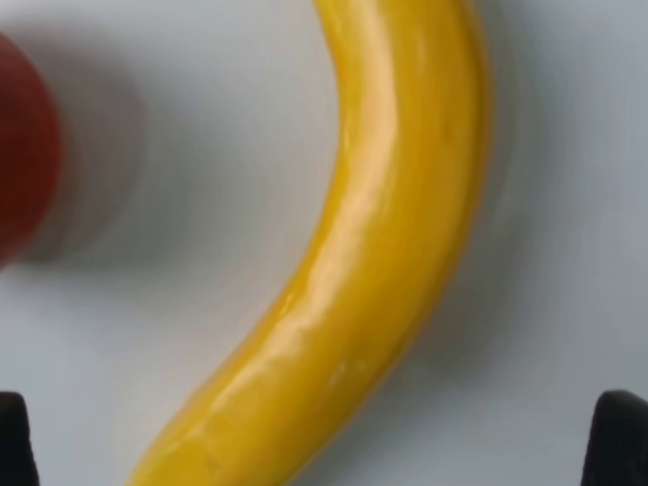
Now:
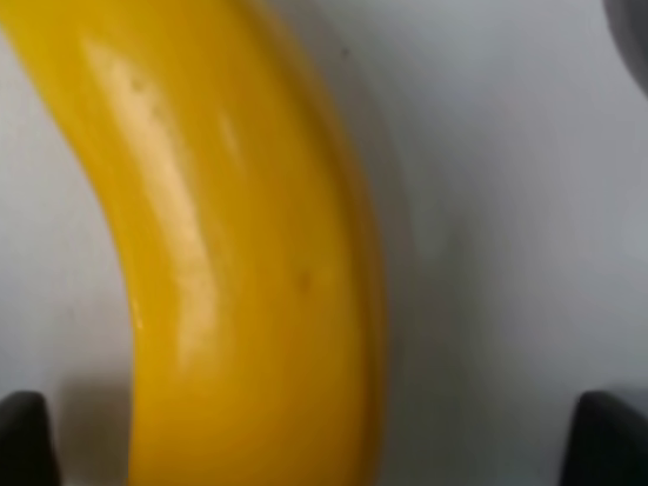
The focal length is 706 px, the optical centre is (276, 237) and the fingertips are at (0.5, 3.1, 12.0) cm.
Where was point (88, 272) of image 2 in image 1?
[281, 108]
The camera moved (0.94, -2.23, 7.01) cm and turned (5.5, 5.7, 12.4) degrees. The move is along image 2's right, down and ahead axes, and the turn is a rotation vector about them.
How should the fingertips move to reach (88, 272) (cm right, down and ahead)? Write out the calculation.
Same point in image 1: (281, 108)
Lens distortion: small
Corrected for the turn = (281, 108) rotated by (-5.5, -5.7, -12.4) degrees = (191, 185)
Disparity in x = 191 - 88 = 103 px
Pixels from centre = 191 - 276 = -85 px
Depth = (focal length × move right - pixels from centre × move ahead) / disparity = (706 × 0.94 - (-85) × 7.01) / 103 = (663.64 - (-595.85)) / 103 = 1259.49 / 103 = 12.2 cm
Right of the camera = (x - centre x) × depth / focal length = (88 - 276) × 12.2 / 706 = -3.2 cm
Down from the camera = (y - centre y) × depth / focal length = (272 - 237) × 12.2 / 706 = 0.6 cm
Offset = (right, down, depth) - fingertips = (-3.2, 0.6, 12.2) - (0.5, 3.1, 12.0) = (-3.7, -2.5, 0.2) cm
If I closed now, would that point be between the fingertips? no
